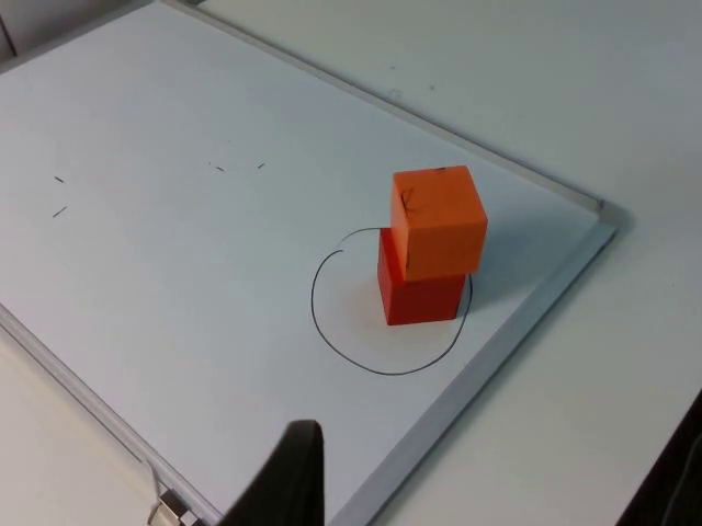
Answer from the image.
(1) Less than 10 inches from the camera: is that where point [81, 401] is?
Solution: no
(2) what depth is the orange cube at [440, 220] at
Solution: It's roughly 16.2 inches from the lens.
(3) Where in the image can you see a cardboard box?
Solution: There isn't a cardboard box in this view.
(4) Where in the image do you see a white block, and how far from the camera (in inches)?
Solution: I can't see the white block here.
